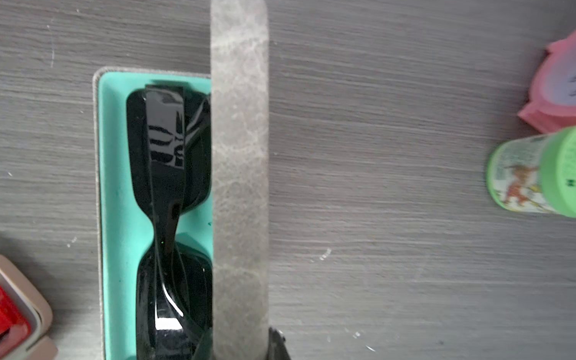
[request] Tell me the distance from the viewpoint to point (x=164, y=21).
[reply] Roughly 19.5 centimetres
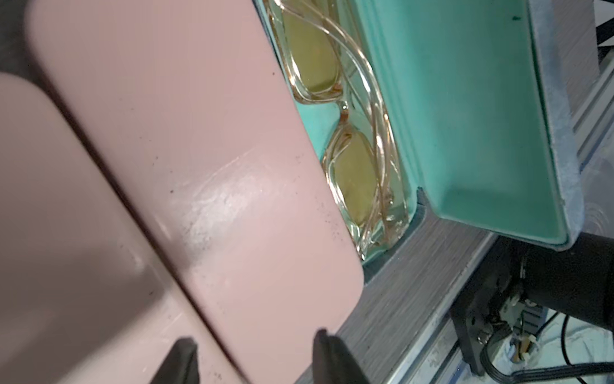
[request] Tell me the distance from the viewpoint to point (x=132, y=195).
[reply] Roughly 10.3 centimetres
